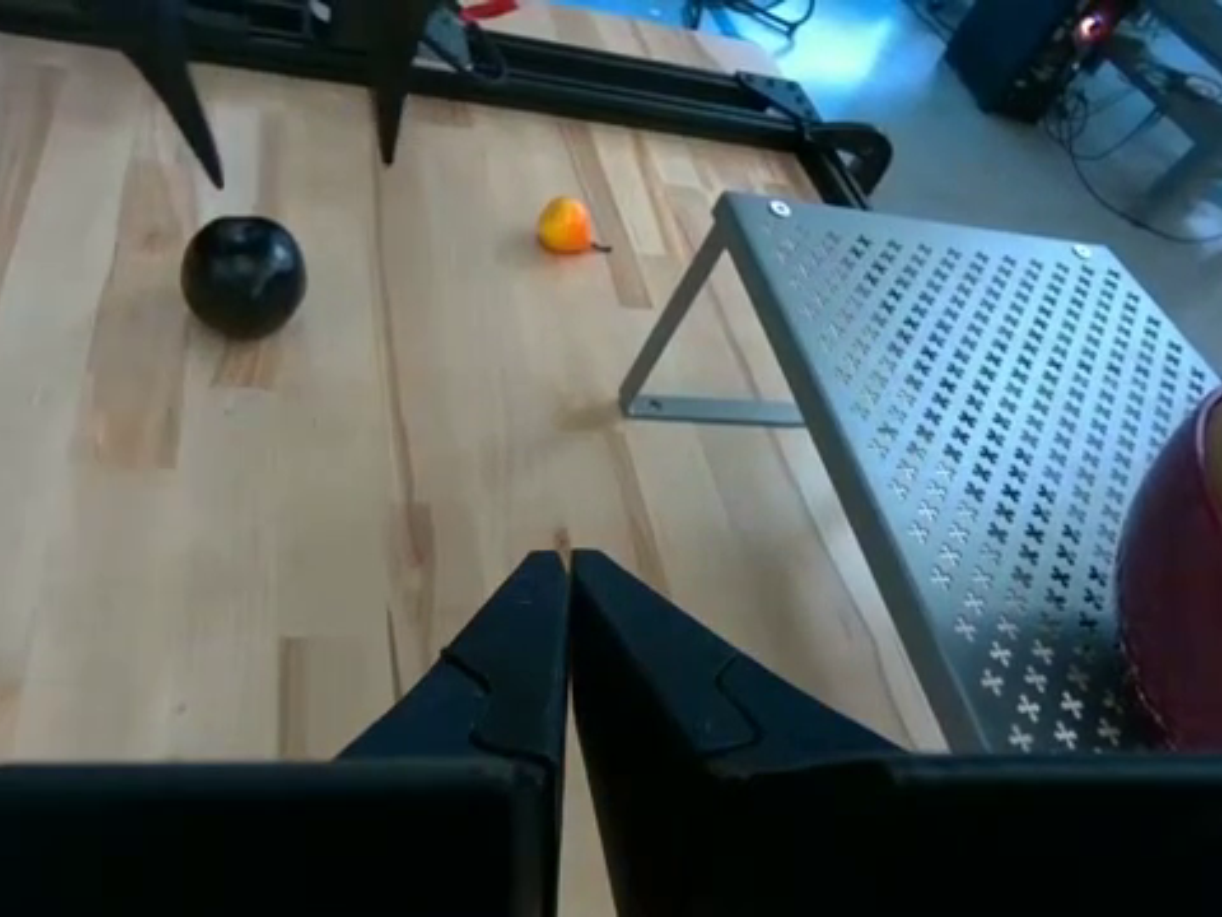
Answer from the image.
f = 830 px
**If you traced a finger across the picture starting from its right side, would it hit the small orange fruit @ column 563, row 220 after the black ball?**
No

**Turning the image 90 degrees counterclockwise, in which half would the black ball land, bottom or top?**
Bottom

